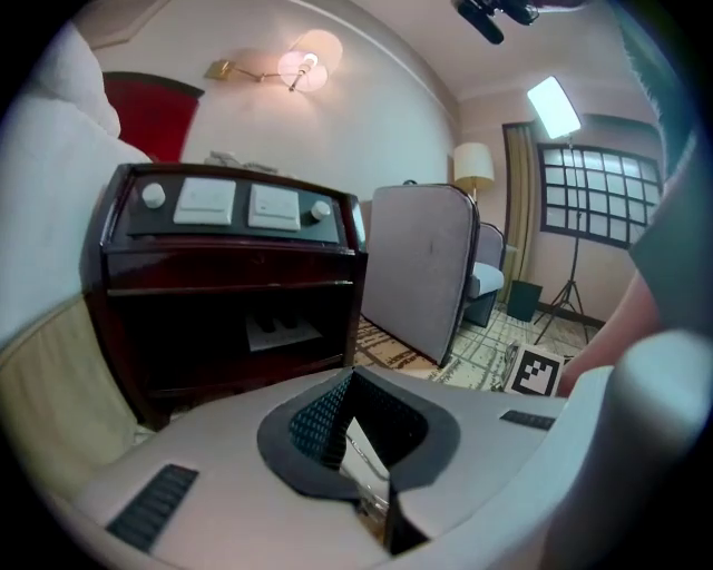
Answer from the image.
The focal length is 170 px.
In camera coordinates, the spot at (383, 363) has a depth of 56 cm.
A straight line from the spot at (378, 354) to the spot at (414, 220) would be 54 cm long.
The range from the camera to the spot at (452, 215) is 48 cm.
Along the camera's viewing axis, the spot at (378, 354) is 61 cm out.
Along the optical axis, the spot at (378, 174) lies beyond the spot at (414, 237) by 36 cm.
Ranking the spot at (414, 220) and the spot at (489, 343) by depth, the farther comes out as the spot at (489, 343).
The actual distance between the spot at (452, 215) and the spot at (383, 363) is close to 56 cm.
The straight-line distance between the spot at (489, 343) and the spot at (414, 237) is 70 cm.
